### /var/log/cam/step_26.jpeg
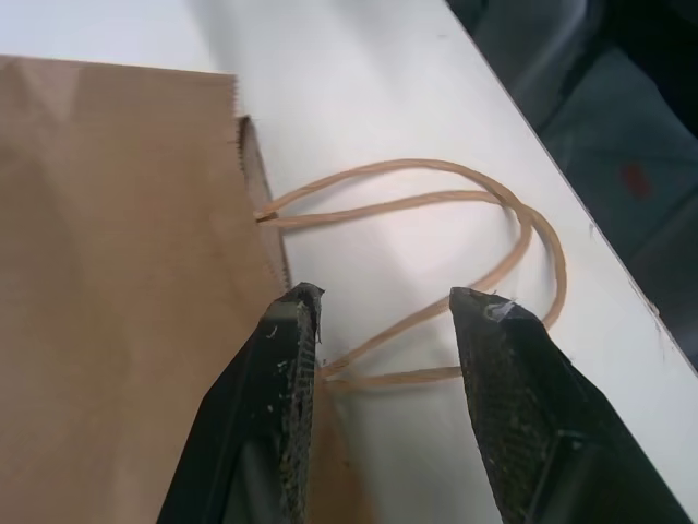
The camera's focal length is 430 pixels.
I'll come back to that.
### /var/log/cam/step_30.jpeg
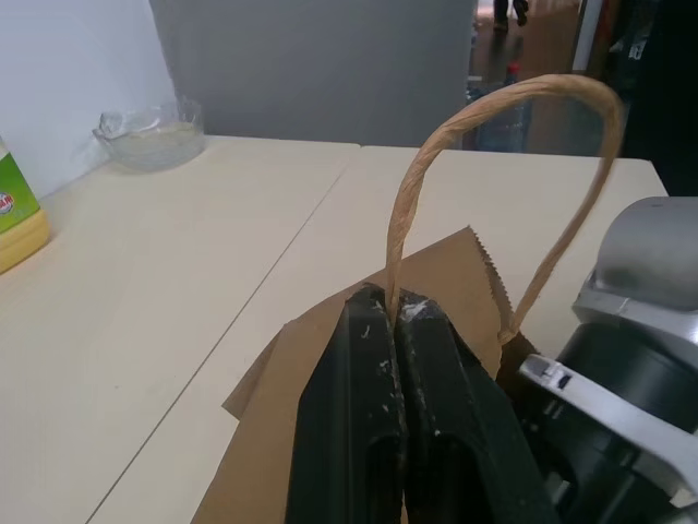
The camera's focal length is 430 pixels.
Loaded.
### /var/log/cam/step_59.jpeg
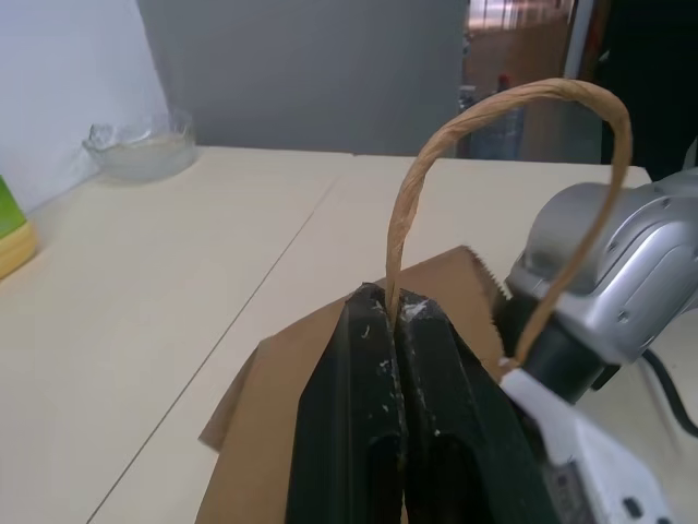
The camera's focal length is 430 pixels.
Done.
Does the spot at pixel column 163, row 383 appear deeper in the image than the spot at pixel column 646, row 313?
yes
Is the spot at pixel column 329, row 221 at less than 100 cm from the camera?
yes
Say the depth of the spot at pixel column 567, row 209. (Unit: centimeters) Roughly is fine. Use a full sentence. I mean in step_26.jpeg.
The spot at pixel column 567, row 209 is at a depth of 16 cm.
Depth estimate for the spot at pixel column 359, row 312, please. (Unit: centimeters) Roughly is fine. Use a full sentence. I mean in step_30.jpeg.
The spot at pixel column 359, row 312 has a depth from the camera of 8 cm.
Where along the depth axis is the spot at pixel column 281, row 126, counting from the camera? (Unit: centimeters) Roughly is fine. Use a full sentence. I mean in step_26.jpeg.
Looking through the camera, the spot at pixel column 281, row 126 is about 20 cm away.
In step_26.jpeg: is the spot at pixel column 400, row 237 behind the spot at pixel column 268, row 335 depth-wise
yes
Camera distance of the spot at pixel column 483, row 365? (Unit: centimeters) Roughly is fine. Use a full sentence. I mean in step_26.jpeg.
The distance between the camera and the spot at pixel column 483, row 365 comes out to 8 cm.
